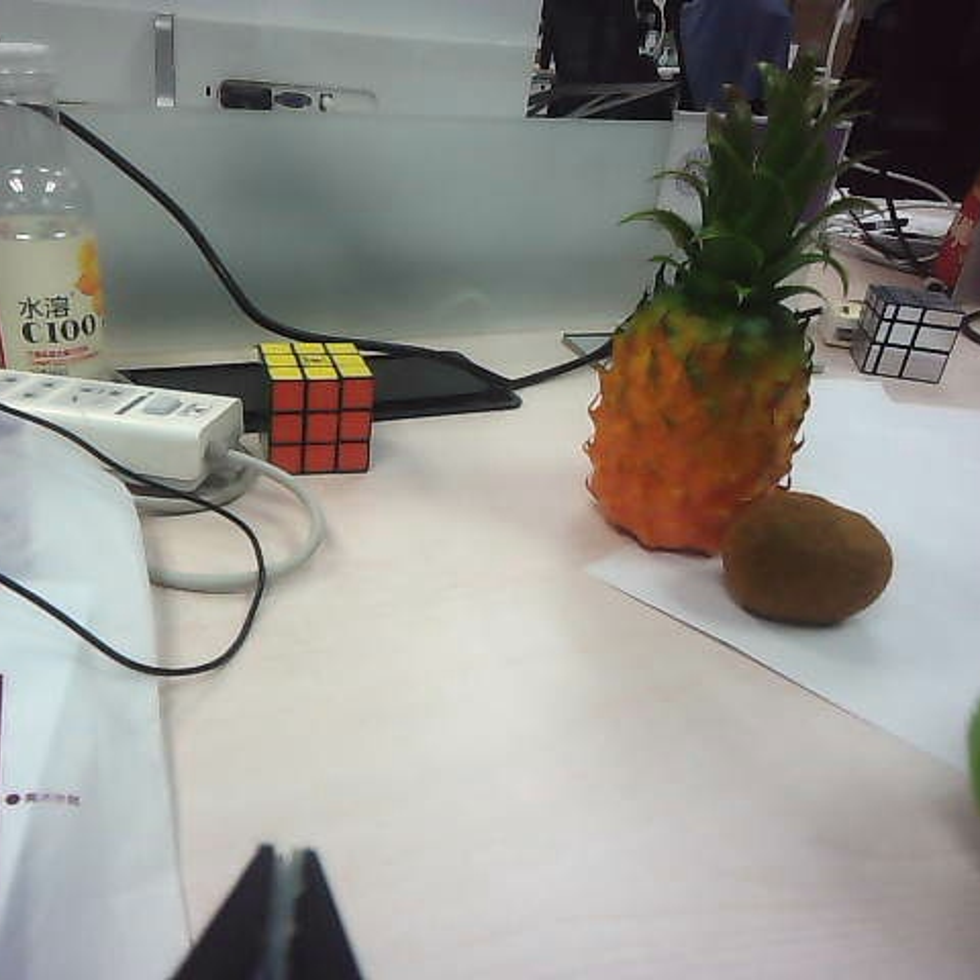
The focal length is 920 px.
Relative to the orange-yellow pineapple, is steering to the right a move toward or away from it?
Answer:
toward
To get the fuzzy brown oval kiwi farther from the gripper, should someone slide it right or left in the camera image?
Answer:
right
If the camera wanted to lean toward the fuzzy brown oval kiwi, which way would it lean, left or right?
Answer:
right
